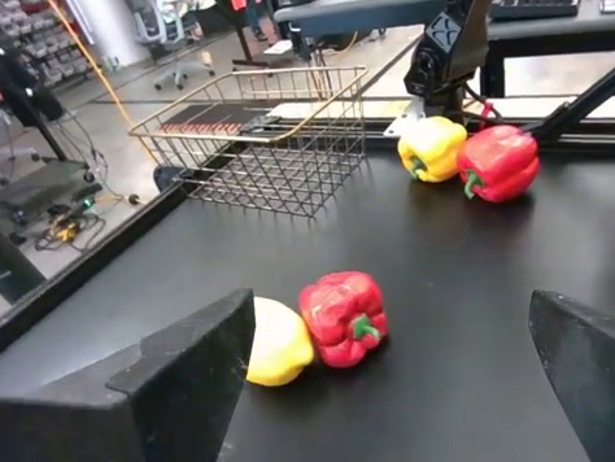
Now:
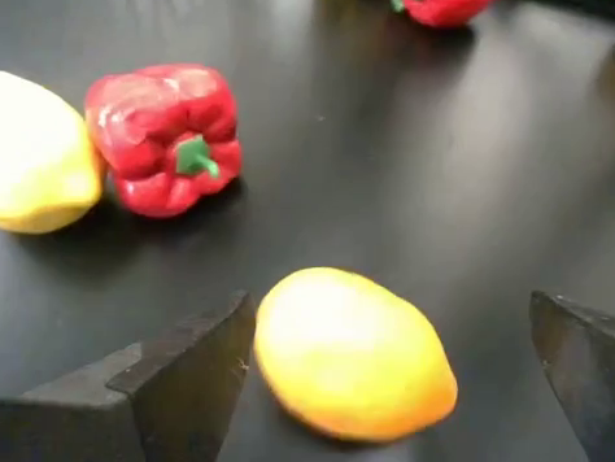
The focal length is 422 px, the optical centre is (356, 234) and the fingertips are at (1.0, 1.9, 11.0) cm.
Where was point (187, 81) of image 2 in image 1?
[354, 284]
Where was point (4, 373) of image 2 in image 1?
out of view
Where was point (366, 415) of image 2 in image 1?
out of view
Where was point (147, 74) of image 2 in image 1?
[332, 283]
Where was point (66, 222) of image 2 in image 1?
[295, 376]
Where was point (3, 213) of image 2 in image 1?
[266, 375]
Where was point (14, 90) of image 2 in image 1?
[266, 306]
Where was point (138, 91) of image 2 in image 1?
[330, 295]
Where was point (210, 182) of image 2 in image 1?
[372, 340]
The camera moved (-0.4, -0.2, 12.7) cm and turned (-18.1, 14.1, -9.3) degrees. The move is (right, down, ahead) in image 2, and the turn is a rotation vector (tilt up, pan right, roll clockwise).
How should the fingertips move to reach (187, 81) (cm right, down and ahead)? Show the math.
In image 1: (354, 284)
Lens distortion: small
Corrected for the turn = (354, 284) rotated by (18.1, -14.1, 9.3) degrees = (249, 139)
Parallax in x = 249 - 187 = 62 px
Pixels from centre = 249 - 356 = -107 px
Depth = (focal length * move right - pixels from centre * move ahead) / parallax = (422 * (-0.4) - (-107) * 12.7) / 62 = (-168.8 - (-1358.9)) / 62 = 1190.1 / 62 = 19.2 cm
Right of the camera ≈ -7.8 cm
Down from the camera ≈ -7.1 cm
From the fingertips = (right, down, depth) - fingertips = (-7.8, -7.1, 19.2) - (1.0, 1.9, 11.0) = (-8.8, -9.0, 8.2) cm
Between the fingers? no
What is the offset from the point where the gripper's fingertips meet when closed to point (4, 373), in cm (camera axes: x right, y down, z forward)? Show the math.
In image 1: out of view, so can't triangulate
Depth by eye ≈ 16.8 cm
Right of the camera ≈ -14.2 cm
Down from the camera ≈ 5.6 cm
From the fingertips = (right, down, depth) - fingertips = (-14.2, 5.6, 16.8) - (1.0, 1.9, 11.0) = (-15.2, 3.7, 5.8) cm
Between the fingers? no
